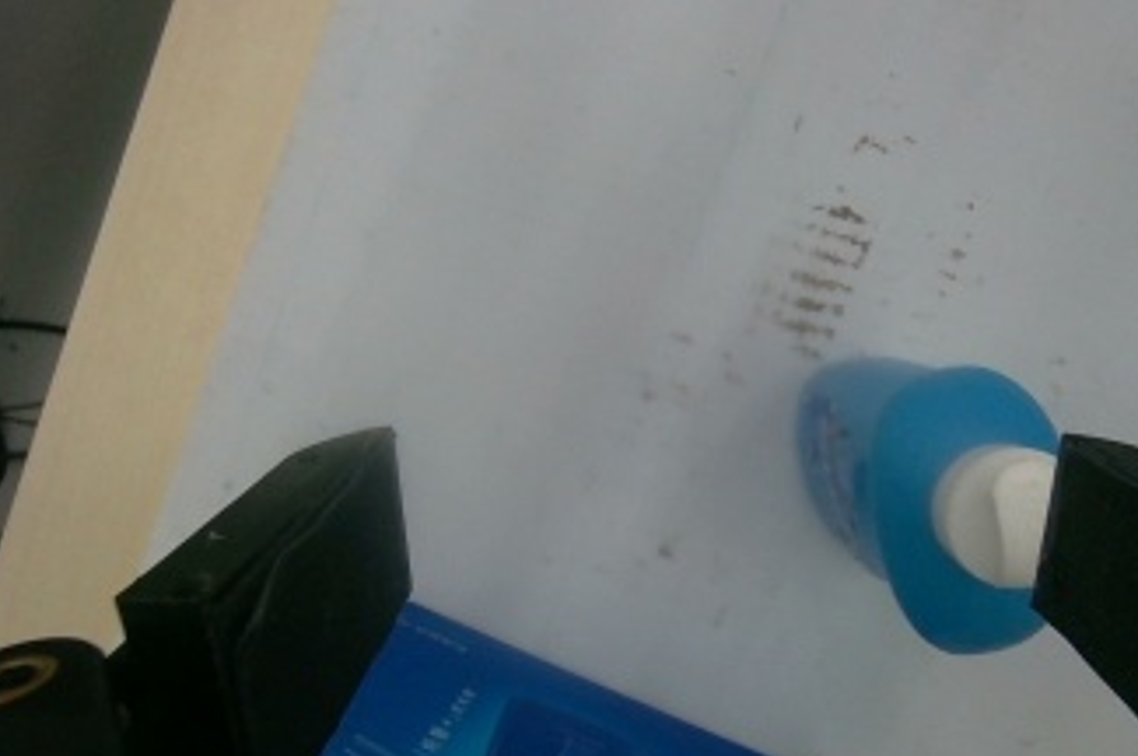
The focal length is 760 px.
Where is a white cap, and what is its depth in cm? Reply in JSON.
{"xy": [992, 498], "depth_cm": 16.7}
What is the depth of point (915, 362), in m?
0.36
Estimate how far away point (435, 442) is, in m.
0.37
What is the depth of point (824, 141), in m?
0.35
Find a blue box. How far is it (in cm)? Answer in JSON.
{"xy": [488, 743], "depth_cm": 28.7}
